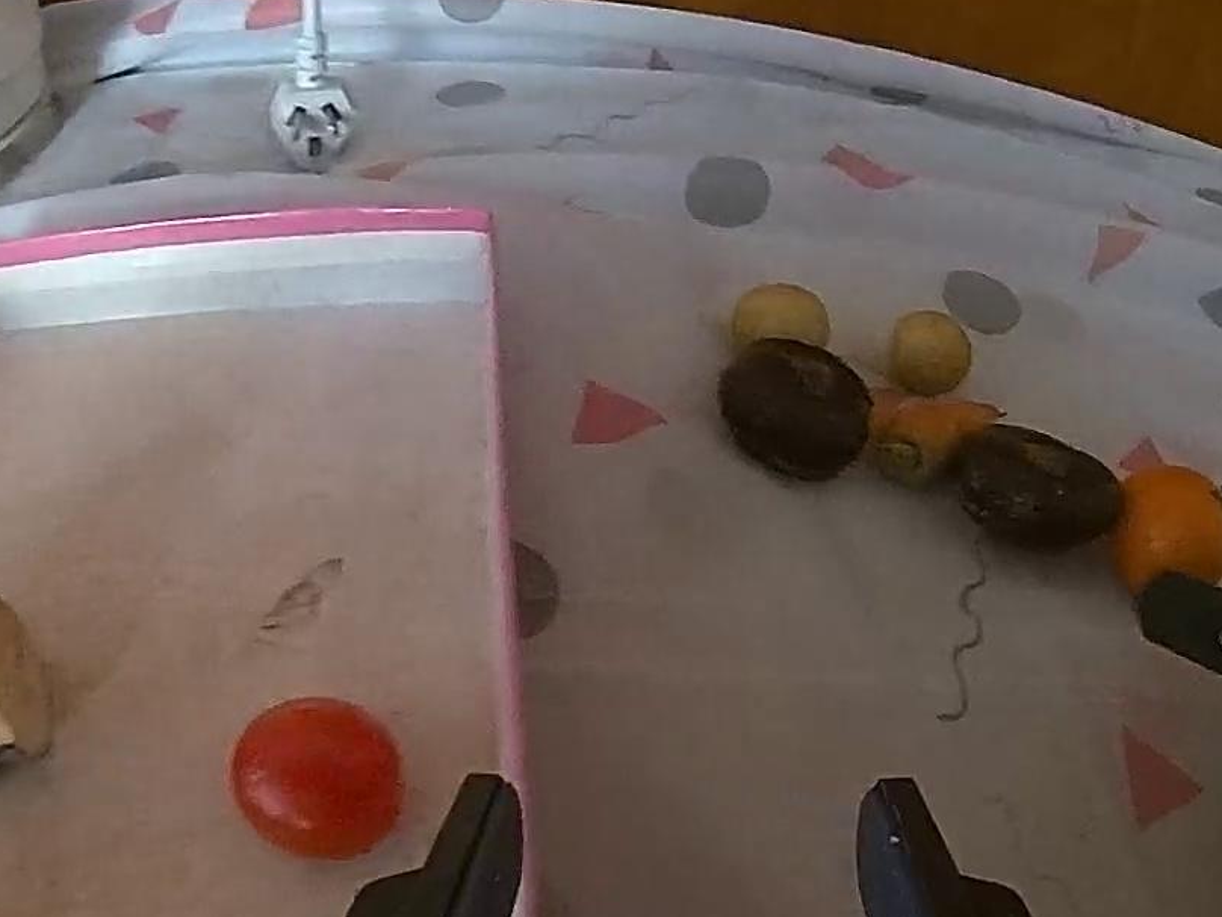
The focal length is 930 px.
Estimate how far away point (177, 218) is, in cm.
24.6
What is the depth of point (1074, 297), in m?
0.337
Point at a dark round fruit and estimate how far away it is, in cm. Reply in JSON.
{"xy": [797, 409], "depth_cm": 23.4}
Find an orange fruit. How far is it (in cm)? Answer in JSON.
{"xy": [1175, 518], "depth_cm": 22.7}
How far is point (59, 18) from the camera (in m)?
0.334
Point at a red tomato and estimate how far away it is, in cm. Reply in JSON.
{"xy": [310, 764], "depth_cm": 14.4}
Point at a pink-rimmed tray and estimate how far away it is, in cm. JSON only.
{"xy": [218, 450], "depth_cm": 21.2}
